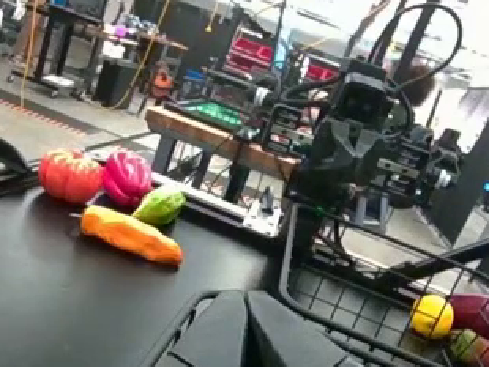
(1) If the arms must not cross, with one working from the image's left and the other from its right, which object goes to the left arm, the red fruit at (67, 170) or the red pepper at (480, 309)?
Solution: The red fruit
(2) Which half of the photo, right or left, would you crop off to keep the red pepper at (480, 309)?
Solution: Left
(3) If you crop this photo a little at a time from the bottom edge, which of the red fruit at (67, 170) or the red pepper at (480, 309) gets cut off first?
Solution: The red pepper
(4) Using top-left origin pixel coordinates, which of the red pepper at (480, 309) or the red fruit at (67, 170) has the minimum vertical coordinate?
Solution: The red fruit
